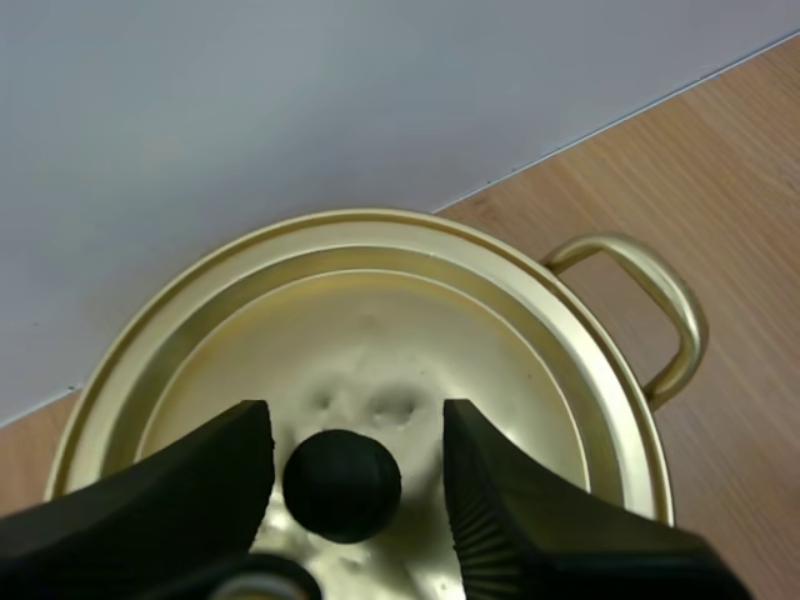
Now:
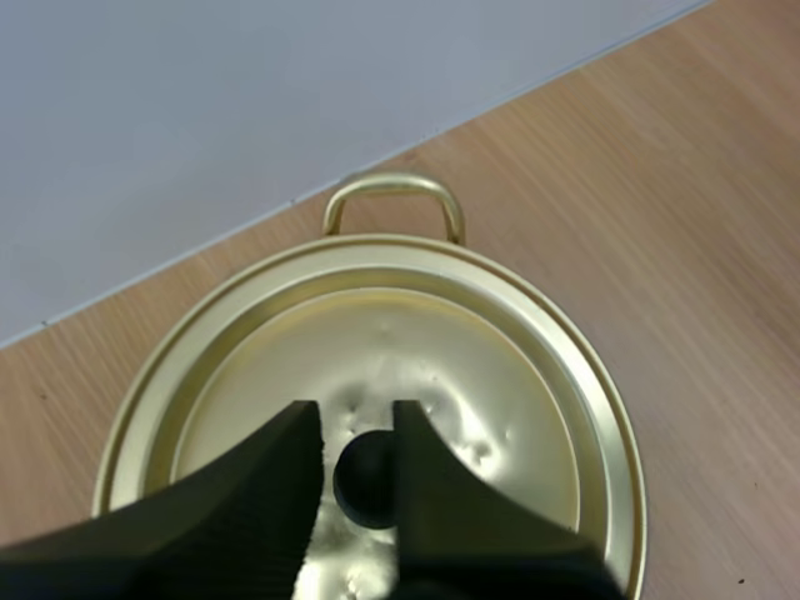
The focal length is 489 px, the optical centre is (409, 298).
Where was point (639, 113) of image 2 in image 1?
[757, 148]
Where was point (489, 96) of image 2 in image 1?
[574, 129]
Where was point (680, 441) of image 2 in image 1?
out of view
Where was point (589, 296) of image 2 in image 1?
[694, 380]
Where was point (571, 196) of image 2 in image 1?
[673, 252]
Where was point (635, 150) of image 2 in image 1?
[752, 195]
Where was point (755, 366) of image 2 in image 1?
out of view
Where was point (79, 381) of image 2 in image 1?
hidden
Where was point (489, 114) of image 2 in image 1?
[573, 149]
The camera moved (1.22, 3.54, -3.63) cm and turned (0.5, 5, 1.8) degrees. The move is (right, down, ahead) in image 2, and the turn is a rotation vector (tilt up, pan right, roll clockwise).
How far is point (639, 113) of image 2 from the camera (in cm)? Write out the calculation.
Same point in image 1: (757, 148)
Lens distortion: small
Corrected for the turn = (757, 148) rotated by (-0.5, -5, -1.8) degrees = (691, 151)
Parallax in x = 691 - 639 = 52 px
Pixels from centre = 691 - 409 = 282 px
Depth = (focal length * move right - pixels from centre * move ahead) / parallax = (489 * 1.22 - 282 * (-3.63)) / 52 = (596.58 - (-1023.66)) / 52 = 1620.24 / 52 = 31.2 cm
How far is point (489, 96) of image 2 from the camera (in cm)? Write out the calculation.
Same point in image 1: (574, 129)
Lens distortion: small
Corrected for the turn = (574, 129) rotated by (-0.5, -5, -1.8) degrees = (522, 134)
Parallax in y = 134 - 96 = 38 px
Pixels from centre = 134 - 298 = -164 px
Depth = (focal length * move down - pixels from centre * move ahead) / parallax = (489 * 3.54 - (-164) * (-3.63)) / 38 = (1731.06 - 595.32) / 38 = 1135.74 / 38 = 29.9 cm
